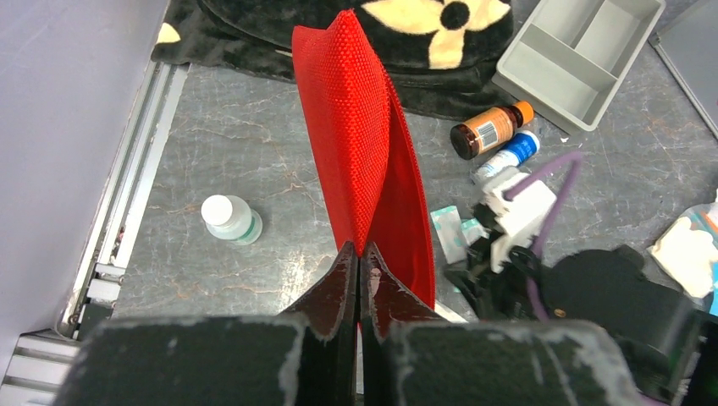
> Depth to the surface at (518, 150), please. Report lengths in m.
The depth is 0.437 m.
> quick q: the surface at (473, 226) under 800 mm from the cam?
Yes
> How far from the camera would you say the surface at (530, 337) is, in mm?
It's 32 mm away.
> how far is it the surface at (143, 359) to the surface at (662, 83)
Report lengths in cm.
I get 66.4 cm.
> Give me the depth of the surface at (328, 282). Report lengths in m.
I'd estimate 0.099 m.
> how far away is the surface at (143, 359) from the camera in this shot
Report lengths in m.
The camera is 0.031 m from the surface at (143, 359).
